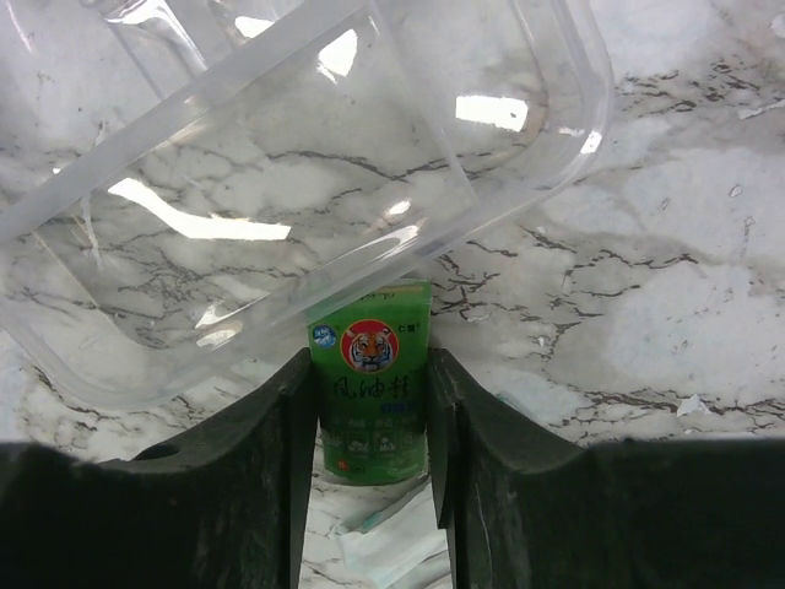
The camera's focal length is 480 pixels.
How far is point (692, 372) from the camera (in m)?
0.151
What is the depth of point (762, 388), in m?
0.152
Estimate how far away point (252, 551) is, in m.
0.073
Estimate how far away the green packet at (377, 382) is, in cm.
13.4
